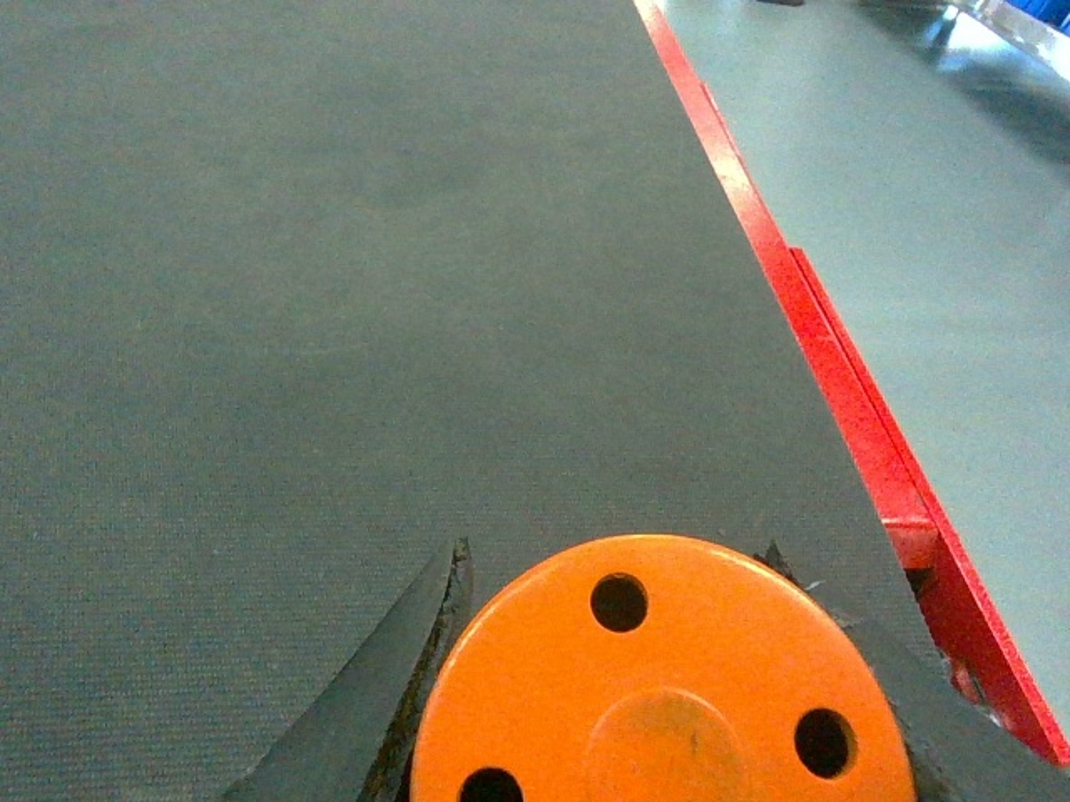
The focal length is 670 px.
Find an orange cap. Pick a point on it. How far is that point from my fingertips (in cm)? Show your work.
Where the fingertips would meet: at (605, 566), depth ≈ 10.1 cm
Orange cap: at (661, 677), depth ≈ 6.5 cm
Forward = object depth - fingertip depth = 6.5 - 10.1 = -3.6 cm
Right of the fingertips ≈ 0.2 cm
Down from the fingertips ≈ 0.3 cm
Total distance = √(forward² + right² + down²) = √((-3.6)² + 0.2² + 0.3²) = 3.6 cm
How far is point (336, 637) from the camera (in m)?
0.245
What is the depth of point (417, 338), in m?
0.355
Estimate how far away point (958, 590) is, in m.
0.307
